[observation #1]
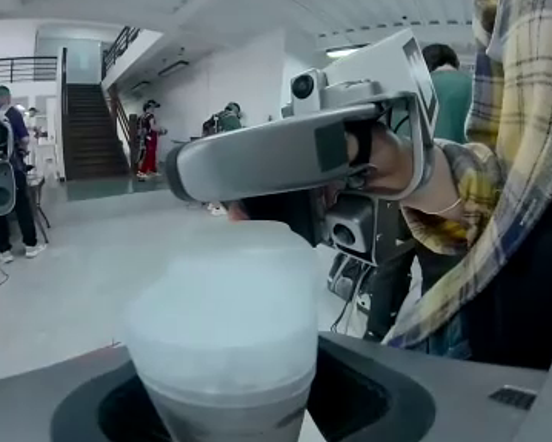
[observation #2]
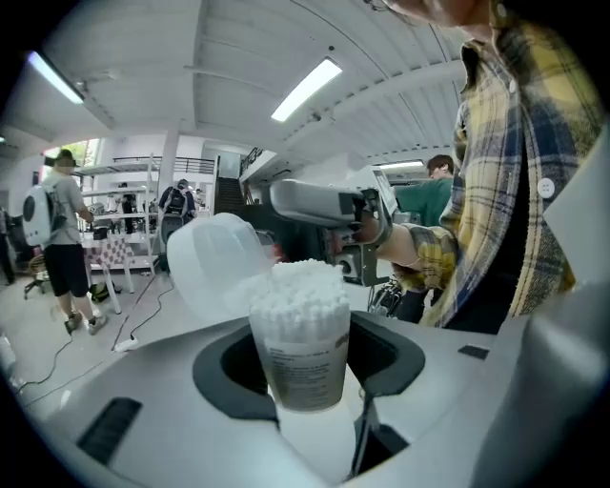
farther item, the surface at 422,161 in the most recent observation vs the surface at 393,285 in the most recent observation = surface at 422,161 in the most recent observation
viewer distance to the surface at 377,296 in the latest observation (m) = 1.50
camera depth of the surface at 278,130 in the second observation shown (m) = 2.49
